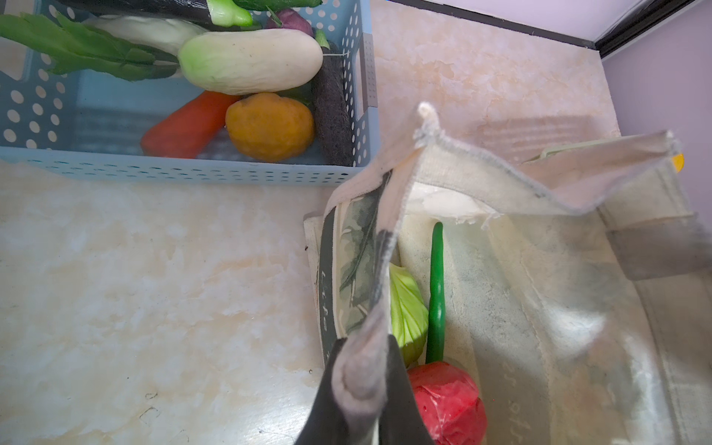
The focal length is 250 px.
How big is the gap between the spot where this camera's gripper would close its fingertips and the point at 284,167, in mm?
168

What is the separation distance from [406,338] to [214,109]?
0.905ft

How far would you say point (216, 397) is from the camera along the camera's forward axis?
23.9cm

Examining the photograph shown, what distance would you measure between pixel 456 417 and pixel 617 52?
0.810 metres

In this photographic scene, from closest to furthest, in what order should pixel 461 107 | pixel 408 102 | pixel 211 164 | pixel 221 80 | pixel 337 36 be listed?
pixel 211 164 < pixel 221 80 < pixel 337 36 < pixel 408 102 < pixel 461 107

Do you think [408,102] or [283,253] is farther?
[408,102]

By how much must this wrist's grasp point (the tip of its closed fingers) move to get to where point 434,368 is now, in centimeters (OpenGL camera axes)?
(6.4, -7.3, -11.6)

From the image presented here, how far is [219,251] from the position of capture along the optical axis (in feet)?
0.854

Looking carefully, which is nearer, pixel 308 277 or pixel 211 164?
pixel 211 164

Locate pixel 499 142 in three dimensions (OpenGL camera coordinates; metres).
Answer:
(0.230, 0.107, -0.411)

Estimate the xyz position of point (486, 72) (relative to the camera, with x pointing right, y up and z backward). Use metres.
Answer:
(0.219, 0.226, -0.431)

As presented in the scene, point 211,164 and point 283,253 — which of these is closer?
point 211,164

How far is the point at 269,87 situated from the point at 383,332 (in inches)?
9.80

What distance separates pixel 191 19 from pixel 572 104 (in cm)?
63.3

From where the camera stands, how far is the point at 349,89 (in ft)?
0.965

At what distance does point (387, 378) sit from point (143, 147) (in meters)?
0.273

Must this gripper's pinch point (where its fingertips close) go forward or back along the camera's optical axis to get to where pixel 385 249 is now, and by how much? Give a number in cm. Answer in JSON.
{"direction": "back", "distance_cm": 1.8}

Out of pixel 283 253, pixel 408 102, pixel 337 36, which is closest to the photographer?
pixel 283 253

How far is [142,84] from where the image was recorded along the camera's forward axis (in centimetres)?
26.0

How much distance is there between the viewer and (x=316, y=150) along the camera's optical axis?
28.9 centimetres

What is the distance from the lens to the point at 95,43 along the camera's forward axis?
7.17 inches

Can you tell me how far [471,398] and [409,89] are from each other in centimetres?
35.5

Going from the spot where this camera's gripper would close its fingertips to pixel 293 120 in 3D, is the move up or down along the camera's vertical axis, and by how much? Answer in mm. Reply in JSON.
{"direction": "up", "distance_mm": 137}

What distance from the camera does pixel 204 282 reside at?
252 mm

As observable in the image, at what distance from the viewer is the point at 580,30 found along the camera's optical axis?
0.555 metres

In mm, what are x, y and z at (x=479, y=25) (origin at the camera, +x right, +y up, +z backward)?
(214, 313, -446)

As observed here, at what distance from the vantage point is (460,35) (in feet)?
1.396
